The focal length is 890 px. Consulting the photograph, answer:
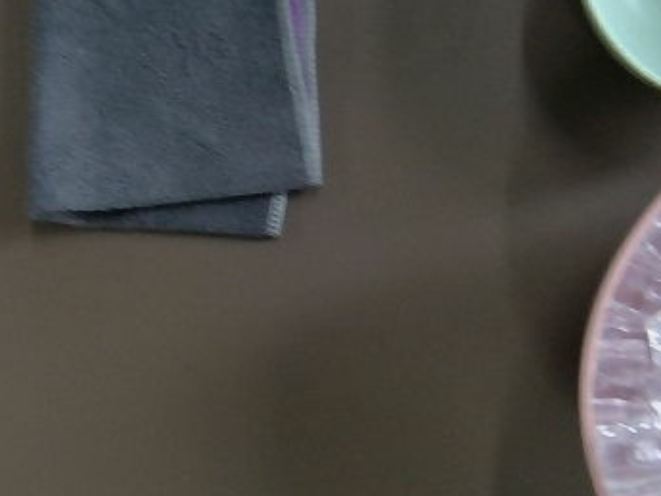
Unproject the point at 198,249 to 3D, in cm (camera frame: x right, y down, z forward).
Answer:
(-5.9, 0.1, 39.7)

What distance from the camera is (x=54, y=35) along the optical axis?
1.277 ft

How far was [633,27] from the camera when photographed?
1.212ft

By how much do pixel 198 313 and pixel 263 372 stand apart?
40 mm

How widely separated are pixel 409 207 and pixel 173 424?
0.144 m

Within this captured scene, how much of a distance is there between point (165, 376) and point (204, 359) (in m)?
0.019

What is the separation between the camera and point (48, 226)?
0.401 meters

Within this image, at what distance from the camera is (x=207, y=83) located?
388 millimetres

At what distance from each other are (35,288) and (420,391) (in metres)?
0.181

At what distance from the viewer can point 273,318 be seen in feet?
1.295

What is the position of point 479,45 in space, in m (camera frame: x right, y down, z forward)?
(0.064, -0.087, 0.387)

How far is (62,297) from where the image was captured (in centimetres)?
40.1

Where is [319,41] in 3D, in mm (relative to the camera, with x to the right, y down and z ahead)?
(-5, -90, 390)

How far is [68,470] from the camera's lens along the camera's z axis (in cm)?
40.2

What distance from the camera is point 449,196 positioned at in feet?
1.276

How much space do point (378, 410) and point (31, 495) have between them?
16.6cm

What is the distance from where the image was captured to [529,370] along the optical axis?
0.387 meters
